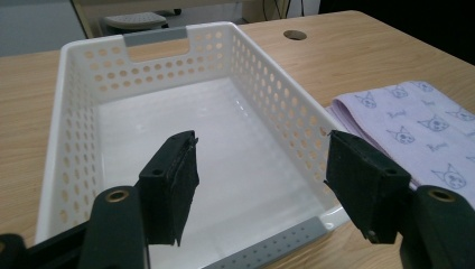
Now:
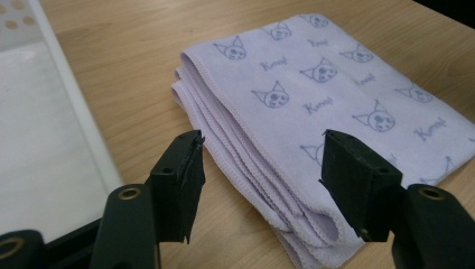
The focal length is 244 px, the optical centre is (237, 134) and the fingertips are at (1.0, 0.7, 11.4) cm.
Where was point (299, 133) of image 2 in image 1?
[428, 162]
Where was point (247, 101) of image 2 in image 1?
[385, 136]
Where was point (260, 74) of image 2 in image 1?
[389, 120]
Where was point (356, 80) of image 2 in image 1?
[464, 132]
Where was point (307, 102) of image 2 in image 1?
[429, 143]
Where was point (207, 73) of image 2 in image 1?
[356, 114]
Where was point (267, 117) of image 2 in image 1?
[401, 149]
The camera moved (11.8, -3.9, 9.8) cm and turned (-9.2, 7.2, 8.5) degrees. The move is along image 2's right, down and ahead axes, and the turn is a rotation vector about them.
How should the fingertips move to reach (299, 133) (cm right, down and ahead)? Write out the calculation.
Match in image 1: (428, 162)
Lens distortion: small
With the camera's turn undone = (428, 162) rotated by (9.2, -7.2, -8.5) degrees = (382, 98)
Parallax in x = 382 - 299 = 83 px
Pixels from centre = 382 - 237 = 145 px
Depth = (focal length × move right - pixels from centre × move ahead) / parallax = (244 × 11.8 - 145 × 9.8) / 83 = (2879.2 - 1421) / 83 = 1458.2 / 83 = 17.6 cm
Right of the camera = (x - centre x) × depth / focal length = (299 - 237) × 17.6 / 244 = 4.5 cm
Down from the camera = (y - centre y) × depth / focal length = (133 - 134) × 17.6 / 244 = -0.1 cm
Offset = (right, down, depth) - fingertips = (4.5, -0.1, 17.6) - (1.0, 0.7, 11.4) = (3.5, -0.8, 6.2) cm
Between the fingers? no
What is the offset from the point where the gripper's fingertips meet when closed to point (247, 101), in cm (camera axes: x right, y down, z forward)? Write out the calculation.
Match in image 1: (385, 136)
Lens distortion: small
With the camera's turn undone = (385, 136) rotated by (9.2, -7.2, -8.5) degrees = (344, 79)
Parallax in x = 344 - 247 = 97 px
Pixels from centre = 344 - 237 = 107 px
Depth = (focal length × move right - pixels from centre × move ahead) / parallax = (244 × 11.8 - 107 × 9.8) / 97 = (2879.2 - 1048.6) / 97 = 1830.6 / 97 = 18.9 cm
Right of the camera = (x - centre x) × depth / focal length = (247 - 237) × 18.9 / 244 = 0.8 cm
Down from the camera = (y - centre y) × depth / focal length = (101 - 134) × 18.9 / 244 = -2.6 cm
Offset = (right, down, depth) - fingertips = (0.8, -2.6, 18.9) - (1.0, 0.7, 11.4) = (-0.2, -3.3, 7.5) cm
Between the fingers? no
